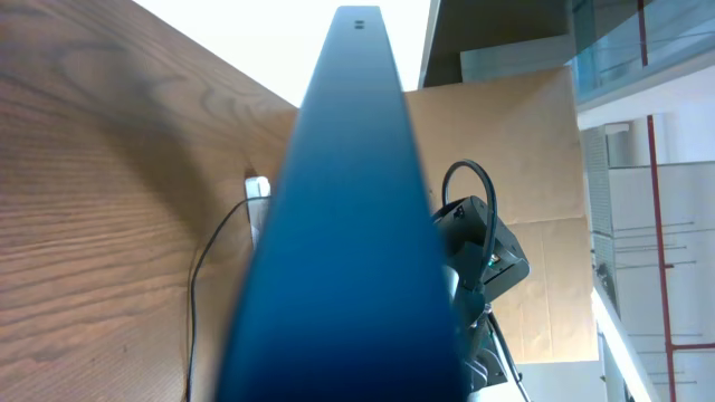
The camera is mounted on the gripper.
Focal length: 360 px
Operator: What's the range from the camera to the spot at (615, 289)?
Robot: 2.74 metres.
Operator: How far is the spot at (59, 139) from where the picture was taken?
Robot: 0.31 metres.
Operator: Estimate how far from the lens the spot at (95, 204) is.
Robot: 0.34 metres.
Operator: Quick one: depth of the spot at (667, 103)?
Robot: 2.40 metres.
Operator: Length of the straight line joining the spot at (632, 210) and the spot at (669, 136)?
Robot: 0.58 metres.
Operator: Please compare the spot at (85, 112) and the spot at (632, 210) and say which is nearer to the camera.
Robot: The spot at (85, 112).
